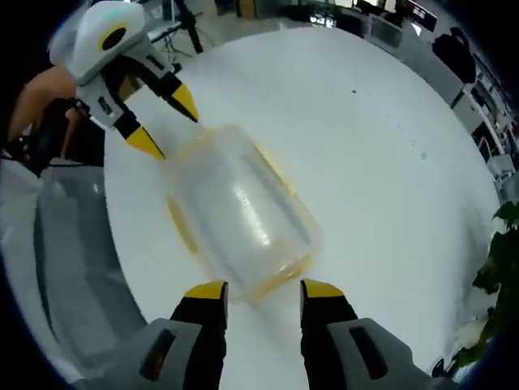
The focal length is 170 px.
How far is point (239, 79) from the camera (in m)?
0.325
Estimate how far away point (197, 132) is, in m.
0.276
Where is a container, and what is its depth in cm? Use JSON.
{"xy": [239, 213], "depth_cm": 22.5}
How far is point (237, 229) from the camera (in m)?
0.219
